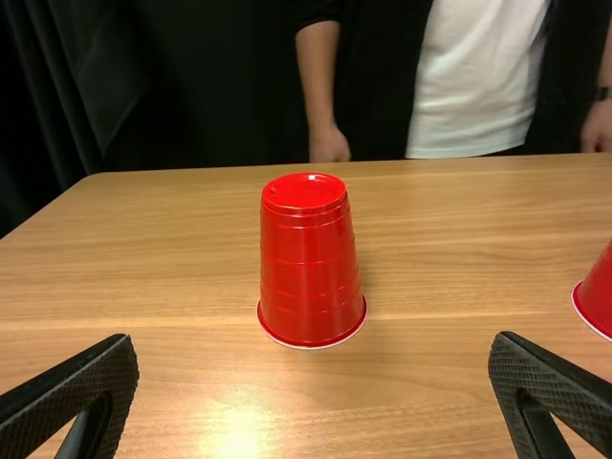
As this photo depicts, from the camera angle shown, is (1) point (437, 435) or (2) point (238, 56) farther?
(2) point (238, 56)

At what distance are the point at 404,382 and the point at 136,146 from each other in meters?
0.615

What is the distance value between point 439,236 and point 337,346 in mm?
190

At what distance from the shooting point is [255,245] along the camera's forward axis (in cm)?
41.6

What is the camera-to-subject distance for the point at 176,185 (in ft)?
1.870

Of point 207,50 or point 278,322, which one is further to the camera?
point 207,50

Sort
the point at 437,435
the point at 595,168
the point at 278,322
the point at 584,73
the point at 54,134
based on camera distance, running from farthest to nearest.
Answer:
the point at 54,134 → the point at 584,73 → the point at 595,168 → the point at 278,322 → the point at 437,435

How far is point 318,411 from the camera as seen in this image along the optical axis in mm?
242

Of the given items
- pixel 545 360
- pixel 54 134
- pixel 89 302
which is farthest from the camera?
pixel 54 134

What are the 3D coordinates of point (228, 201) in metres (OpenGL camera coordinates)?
(-0.111, 0.036, -0.512)

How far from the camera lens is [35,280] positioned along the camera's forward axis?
0.379m

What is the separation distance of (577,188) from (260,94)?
0.493 m

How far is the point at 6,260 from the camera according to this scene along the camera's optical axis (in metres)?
0.415

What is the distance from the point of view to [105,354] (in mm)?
72

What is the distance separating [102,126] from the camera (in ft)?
2.103

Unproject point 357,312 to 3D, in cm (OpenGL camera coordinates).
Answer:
(3.8, -6.7, -29.6)

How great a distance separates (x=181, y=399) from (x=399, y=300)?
0.189 meters

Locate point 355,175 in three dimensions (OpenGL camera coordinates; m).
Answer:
(0.069, 0.079, -0.564)

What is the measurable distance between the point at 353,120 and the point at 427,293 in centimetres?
39.7

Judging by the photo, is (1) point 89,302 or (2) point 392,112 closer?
(1) point 89,302

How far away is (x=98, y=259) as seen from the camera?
1.336ft

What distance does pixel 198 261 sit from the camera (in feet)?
1.292

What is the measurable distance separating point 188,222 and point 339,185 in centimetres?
25.9
